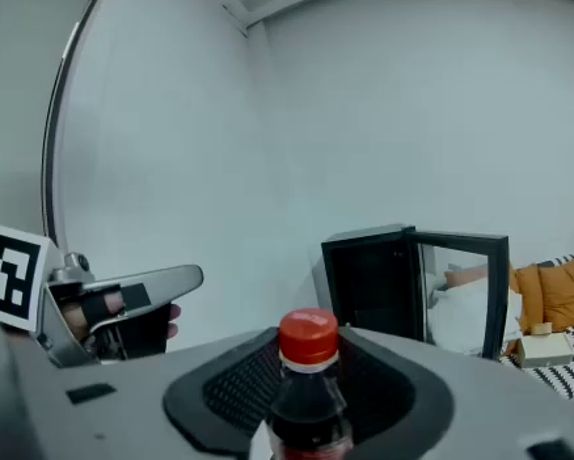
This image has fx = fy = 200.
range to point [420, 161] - 90.6 cm.
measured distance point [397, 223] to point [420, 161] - 36.5 cm.
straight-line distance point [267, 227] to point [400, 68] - 123.5 cm.
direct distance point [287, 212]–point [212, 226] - 55.1 cm.
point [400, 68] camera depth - 87.3 cm.
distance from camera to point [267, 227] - 108.4 cm.
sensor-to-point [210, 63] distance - 85.7 cm.
